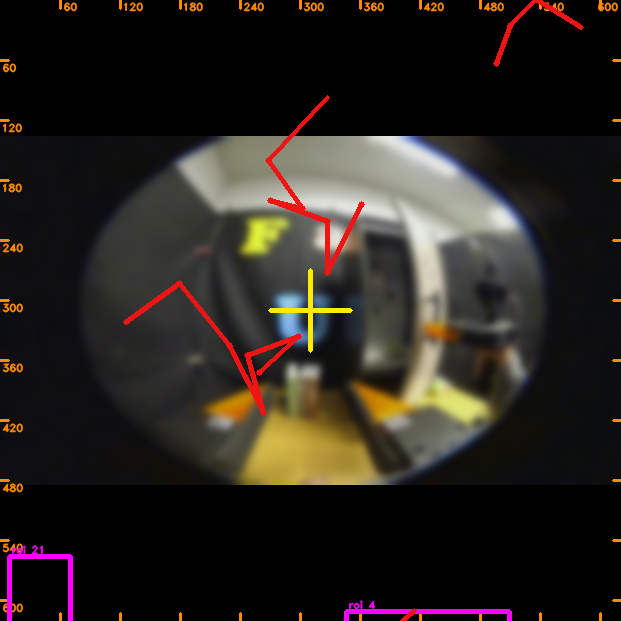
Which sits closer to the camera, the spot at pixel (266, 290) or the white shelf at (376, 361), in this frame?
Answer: The white shelf at (376, 361)
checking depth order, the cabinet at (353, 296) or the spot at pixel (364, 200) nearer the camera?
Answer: The cabinet at (353, 296)
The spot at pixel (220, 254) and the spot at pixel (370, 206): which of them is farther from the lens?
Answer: The spot at pixel (370, 206)
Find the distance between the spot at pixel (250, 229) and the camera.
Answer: 81.6cm
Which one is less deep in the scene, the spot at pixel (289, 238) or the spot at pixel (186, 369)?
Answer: The spot at pixel (186, 369)
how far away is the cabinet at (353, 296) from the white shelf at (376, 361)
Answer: 30.5cm
